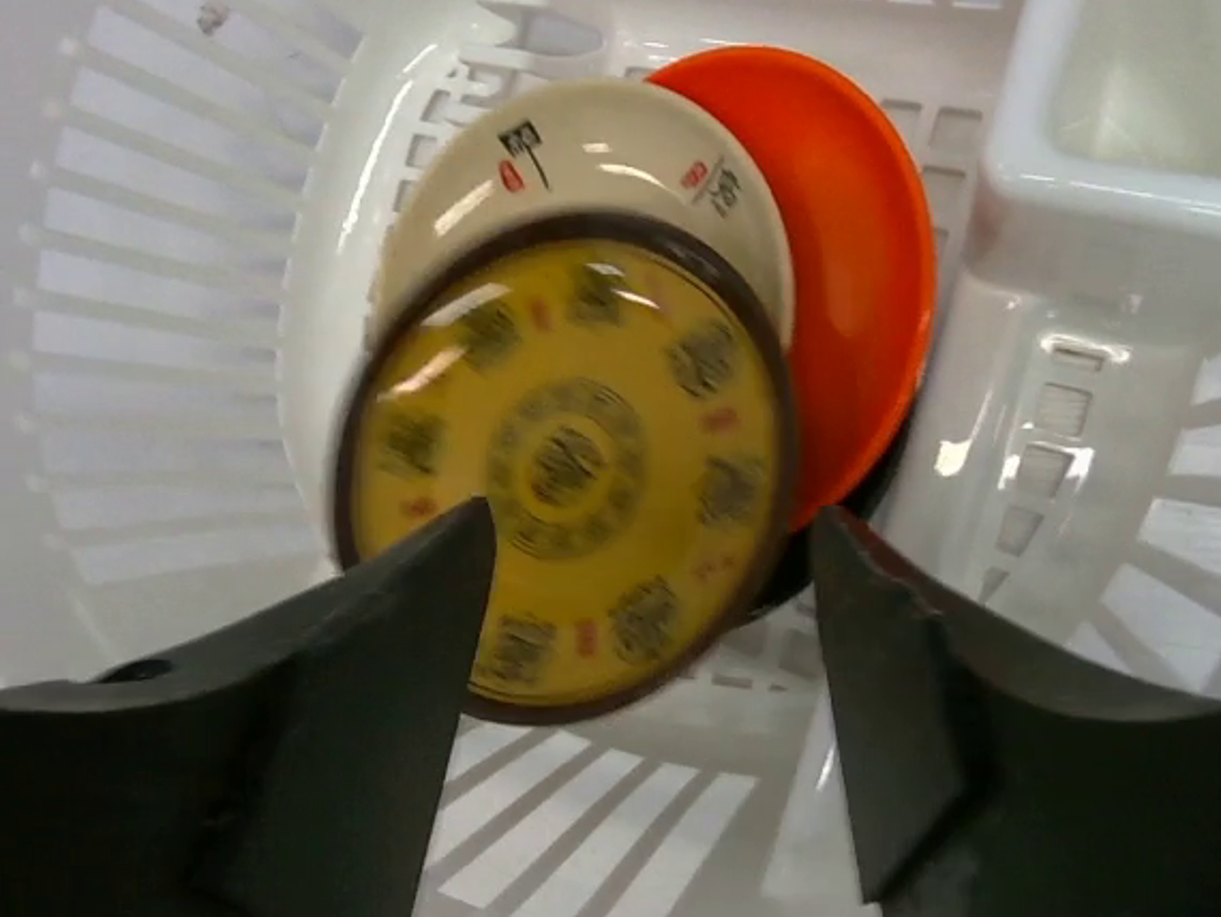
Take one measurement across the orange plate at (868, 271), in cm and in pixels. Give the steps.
Actual size ≈ 12.5 cm
Edge pixels: (760, 48), (887, 449)
Apparent size = √((887 − 760)² + (449 − 48)²) = 421 px
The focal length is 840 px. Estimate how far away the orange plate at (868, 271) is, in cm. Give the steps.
Depth = focal length × actual size ÷ apparent size = 840 × 12.5 ÷ 421 = 24.9 cm
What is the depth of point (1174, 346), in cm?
25.7
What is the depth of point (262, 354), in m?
0.37
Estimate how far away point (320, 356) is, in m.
0.39
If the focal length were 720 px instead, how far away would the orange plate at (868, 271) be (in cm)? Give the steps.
Depth = focal length × actual size ÷ apparent size = 720 × 12.5 ÷ 421 = 21.4 cm
